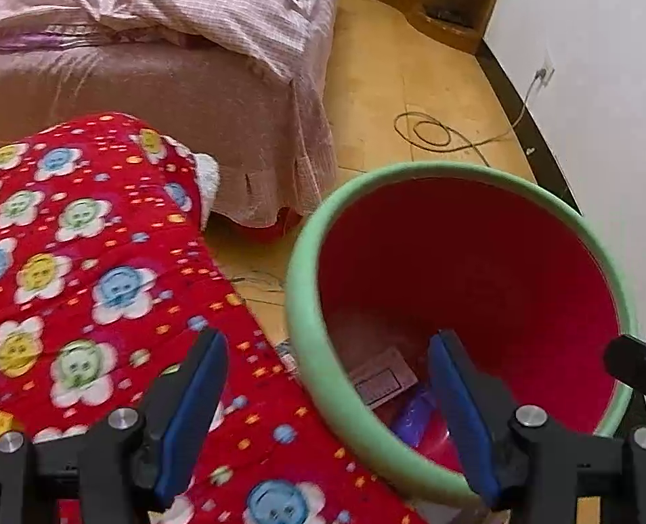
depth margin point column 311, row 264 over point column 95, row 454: 0.157 m
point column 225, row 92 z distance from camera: 0.650 m
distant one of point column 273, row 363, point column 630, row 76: point column 630, row 76
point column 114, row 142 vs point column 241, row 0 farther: point column 241, row 0
